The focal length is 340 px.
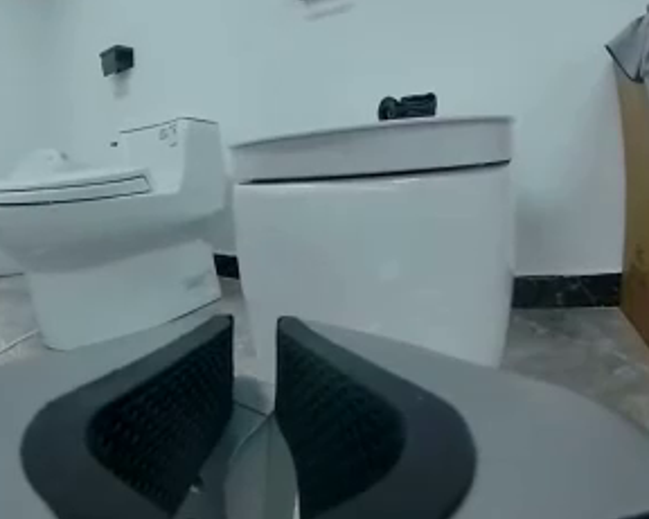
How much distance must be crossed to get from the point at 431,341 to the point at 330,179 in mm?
176

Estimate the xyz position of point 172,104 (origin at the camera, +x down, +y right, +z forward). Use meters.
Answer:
(-0.643, -0.647, 1.251)

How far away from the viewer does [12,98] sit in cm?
149.3

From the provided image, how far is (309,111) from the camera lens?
1.032 m

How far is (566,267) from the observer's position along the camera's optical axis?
88.9cm

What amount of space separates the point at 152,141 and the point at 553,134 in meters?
1.175

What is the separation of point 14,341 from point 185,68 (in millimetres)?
1174

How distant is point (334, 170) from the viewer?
0.263 m

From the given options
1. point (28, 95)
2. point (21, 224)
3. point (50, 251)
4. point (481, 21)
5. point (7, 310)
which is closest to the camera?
point (21, 224)

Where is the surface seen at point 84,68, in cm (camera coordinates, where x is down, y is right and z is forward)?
(-104.6, -138.7, 144.5)

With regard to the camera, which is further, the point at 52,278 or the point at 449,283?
the point at 52,278

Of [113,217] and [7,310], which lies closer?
[113,217]

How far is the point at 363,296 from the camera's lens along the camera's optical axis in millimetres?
305

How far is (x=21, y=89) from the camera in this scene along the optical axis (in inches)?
60.09

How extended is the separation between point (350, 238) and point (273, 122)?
0.948 metres

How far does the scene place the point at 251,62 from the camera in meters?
1.051

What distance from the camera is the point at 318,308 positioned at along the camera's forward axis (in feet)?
1.049

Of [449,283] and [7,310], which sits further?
[7,310]

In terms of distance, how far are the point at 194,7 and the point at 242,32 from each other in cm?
30.1

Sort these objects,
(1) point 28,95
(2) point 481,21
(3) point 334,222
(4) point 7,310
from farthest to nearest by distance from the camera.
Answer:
(1) point 28,95
(4) point 7,310
(2) point 481,21
(3) point 334,222

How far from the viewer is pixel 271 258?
1.056 ft

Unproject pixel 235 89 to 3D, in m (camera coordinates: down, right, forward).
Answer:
(-0.618, -0.319, 1.110)

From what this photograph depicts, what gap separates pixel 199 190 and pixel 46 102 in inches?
75.51
